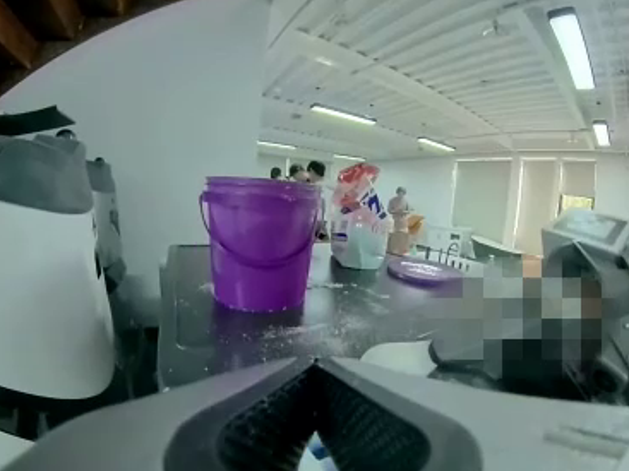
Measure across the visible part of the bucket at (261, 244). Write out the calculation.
True size ≈ 12.7 cm
Edge pixels: (210, 242), (311, 249)
Size in pixels = √((311 - 210)² + (249 - 242)²) = 101 px
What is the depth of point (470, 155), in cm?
472.5
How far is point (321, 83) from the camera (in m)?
3.222
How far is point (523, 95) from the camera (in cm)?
246.9
